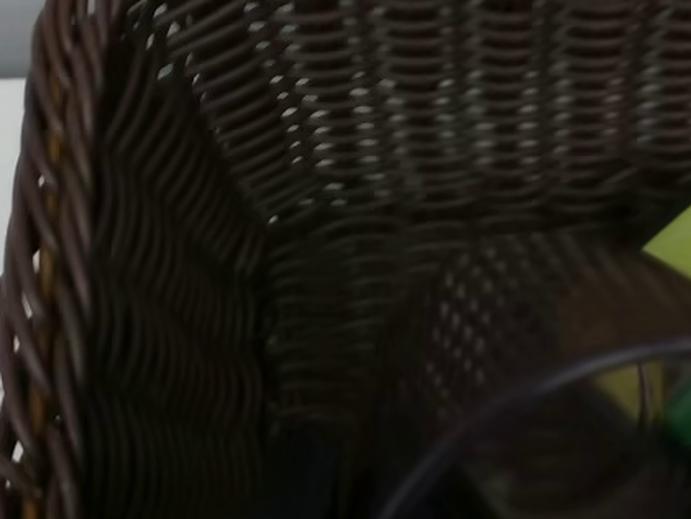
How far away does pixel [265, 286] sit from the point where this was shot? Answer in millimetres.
Approximately 257 millimetres
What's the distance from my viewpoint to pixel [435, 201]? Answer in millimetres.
Approximately 267 millimetres
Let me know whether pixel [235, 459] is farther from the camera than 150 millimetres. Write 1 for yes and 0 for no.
1
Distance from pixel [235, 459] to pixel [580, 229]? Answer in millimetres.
Approximately 108 millimetres
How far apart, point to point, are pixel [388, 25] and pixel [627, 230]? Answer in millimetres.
Approximately 88 millimetres
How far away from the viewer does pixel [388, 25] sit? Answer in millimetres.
Approximately 222 millimetres
